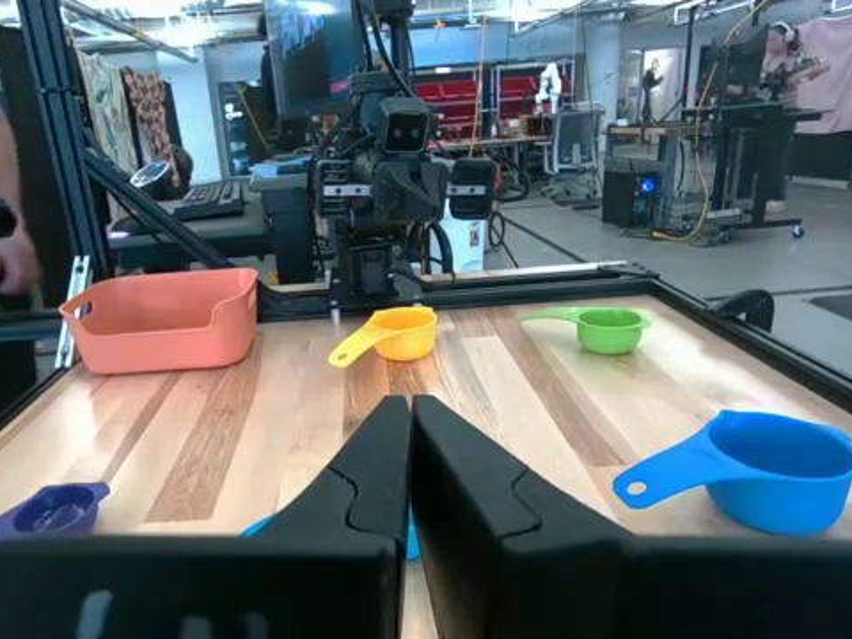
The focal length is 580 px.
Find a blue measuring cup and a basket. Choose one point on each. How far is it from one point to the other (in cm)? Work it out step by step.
Blue measuring cup: pixel (741, 446), depth ~ 36.9 cm
Basket: pixel (176, 339), depth ~ 62.0 cm
Gap in the image plane ~ 44.6 cm
Depth gap = 62.0 - 36.9 = 25.1 cm
Distance = sqrt(gap in the image plane**2 + depth gap**2) = sqrt(44.6**2 + 25.1**2) = 51.2 cm
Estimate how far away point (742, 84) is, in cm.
455.8
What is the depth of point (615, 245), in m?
4.61
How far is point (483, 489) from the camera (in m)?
0.07
